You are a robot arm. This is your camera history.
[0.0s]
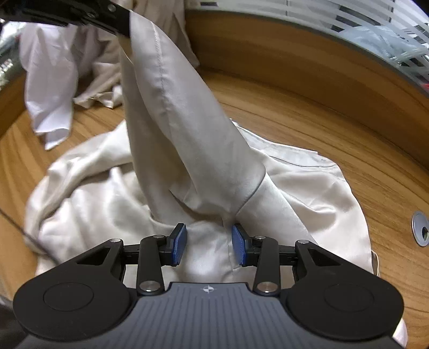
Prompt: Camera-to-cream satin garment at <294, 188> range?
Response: 21.6 cm.

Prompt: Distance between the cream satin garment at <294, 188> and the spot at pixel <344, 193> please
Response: 6.7 cm.

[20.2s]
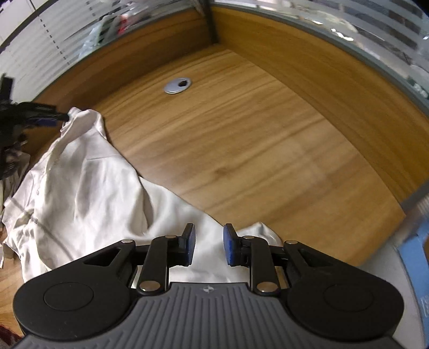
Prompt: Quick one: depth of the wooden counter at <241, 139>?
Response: 28.3 cm.

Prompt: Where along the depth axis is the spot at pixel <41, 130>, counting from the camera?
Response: 44.8 cm.

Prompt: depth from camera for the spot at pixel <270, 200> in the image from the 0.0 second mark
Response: 12.3 cm.

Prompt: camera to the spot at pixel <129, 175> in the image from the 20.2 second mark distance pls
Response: 29.0 cm.

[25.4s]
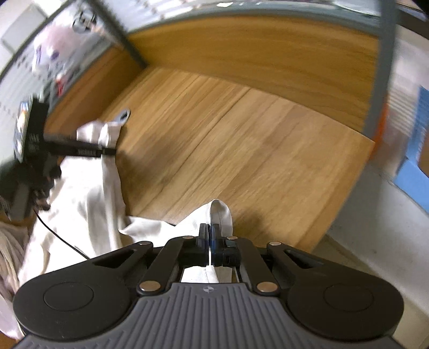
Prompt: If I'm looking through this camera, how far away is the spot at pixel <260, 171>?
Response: 20.0 cm.

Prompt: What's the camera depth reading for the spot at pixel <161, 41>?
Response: 34.9 cm.

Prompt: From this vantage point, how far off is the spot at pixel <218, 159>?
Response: 22.8 cm.

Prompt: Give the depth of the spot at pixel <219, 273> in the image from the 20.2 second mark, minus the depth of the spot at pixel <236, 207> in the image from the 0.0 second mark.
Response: 7.4 cm.

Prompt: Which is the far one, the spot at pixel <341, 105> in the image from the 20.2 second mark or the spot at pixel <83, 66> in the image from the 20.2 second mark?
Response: The spot at pixel <83, 66> in the image from the 20.2 second mark.

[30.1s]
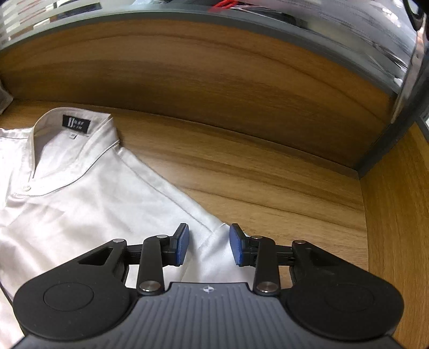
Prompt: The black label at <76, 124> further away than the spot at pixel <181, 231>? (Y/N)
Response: Y.

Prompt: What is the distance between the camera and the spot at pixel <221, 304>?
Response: 5.0 cm.

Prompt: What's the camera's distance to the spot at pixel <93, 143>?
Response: 18.9 cm.

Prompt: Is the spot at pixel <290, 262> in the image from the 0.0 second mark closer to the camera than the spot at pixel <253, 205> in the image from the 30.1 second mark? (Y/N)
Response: Y.

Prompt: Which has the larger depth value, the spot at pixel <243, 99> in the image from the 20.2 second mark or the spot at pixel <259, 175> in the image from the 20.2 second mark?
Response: The spot at pixel <243, 99> in the image from the 20.2 second mark.

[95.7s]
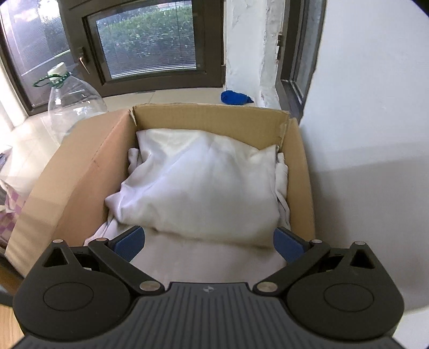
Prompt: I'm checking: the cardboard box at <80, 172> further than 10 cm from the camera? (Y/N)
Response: Y.

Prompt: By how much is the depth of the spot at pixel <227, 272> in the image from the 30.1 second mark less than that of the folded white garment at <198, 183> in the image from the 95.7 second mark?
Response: 12.1 cm.

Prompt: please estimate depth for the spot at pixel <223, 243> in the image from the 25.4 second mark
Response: 10.3 cm.

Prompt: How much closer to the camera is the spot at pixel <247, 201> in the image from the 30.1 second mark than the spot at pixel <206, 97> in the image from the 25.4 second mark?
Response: 10.9 cm.

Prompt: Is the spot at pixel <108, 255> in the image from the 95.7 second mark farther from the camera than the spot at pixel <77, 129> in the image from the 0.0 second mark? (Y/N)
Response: N.

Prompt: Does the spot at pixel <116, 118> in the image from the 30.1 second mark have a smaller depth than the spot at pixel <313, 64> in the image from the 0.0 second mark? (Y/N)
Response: Y.

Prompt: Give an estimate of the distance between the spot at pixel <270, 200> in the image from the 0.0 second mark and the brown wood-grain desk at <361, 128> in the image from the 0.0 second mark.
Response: 31.3 cm.

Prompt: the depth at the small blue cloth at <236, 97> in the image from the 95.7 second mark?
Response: 80.2 cm.

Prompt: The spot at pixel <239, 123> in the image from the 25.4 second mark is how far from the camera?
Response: 24.1 cm.

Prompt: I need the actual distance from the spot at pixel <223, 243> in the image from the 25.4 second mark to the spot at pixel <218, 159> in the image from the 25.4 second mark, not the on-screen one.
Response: 13.7 cm.

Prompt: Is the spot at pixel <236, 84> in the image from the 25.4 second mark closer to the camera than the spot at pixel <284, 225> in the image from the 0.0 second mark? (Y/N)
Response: N.

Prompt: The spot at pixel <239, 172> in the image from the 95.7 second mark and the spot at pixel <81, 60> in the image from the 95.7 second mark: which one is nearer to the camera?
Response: The spot at pixel <239, 172> in the image from the 95.7 second mark.

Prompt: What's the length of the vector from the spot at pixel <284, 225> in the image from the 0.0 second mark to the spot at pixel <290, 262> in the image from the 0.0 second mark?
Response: 4.5 cm.

